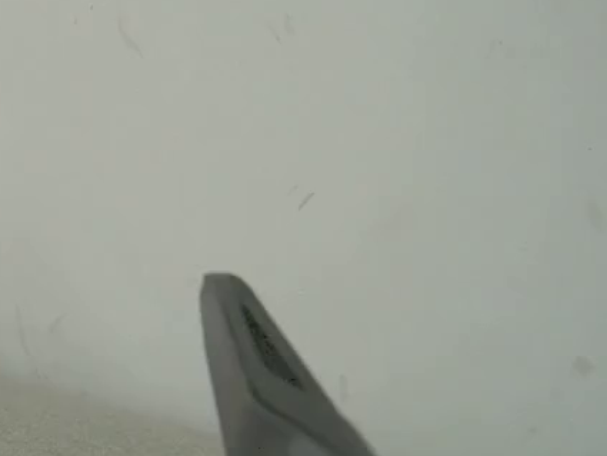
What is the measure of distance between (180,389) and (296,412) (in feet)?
1.515

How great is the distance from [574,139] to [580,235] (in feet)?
0.161

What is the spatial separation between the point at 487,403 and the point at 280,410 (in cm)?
39.6

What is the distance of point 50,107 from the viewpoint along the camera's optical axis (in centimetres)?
45.9

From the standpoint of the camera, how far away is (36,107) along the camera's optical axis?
0.462 meters

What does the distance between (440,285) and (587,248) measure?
0.072 m

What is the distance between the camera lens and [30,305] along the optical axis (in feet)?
1.771

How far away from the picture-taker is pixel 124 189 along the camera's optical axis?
0.467m

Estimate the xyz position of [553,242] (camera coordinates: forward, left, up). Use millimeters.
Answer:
(409, -118, -7)

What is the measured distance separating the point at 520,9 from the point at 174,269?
25.1 centimetres

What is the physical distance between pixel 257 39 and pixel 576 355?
236 millimetres

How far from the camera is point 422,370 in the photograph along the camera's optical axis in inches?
18.11

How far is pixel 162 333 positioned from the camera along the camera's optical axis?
20.01 inches

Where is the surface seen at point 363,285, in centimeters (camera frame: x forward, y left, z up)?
(44.7, -3.1, -3.3)

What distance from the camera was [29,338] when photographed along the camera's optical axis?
21.80 inches

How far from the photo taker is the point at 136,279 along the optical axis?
49.6cm

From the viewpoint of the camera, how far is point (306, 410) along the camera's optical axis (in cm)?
8.3

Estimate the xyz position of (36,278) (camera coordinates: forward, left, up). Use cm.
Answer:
(52.6, 20.5, -4.1)
